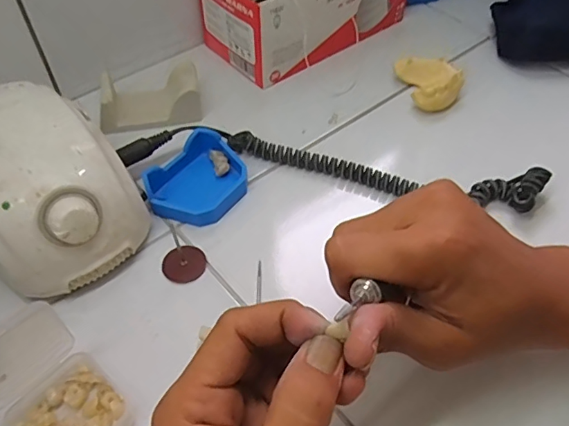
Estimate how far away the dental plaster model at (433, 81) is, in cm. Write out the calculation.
Edge pixels: (395, 74), (463, 74)
Physical size ≈ 6.4 cm
Apparent size = 463 − 395 = 68 px
Focal length ≈ 500 px
Distance from the camera = focal length × physical size ÷ apparent size = 500 × 6.4 ÷ 68 = 47.1 cm
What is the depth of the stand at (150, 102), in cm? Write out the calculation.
Edge pixels: (100, 103), (199, 90)
Physical size ≈ 8.9 cm
Apparent size = √((199 − 100)² + (103 − 90)²) = 100 px
Distance from the camera = focal length × physical size ÷ apparent size = 500 × 8.9 ÷ 100 = 44.5 cm
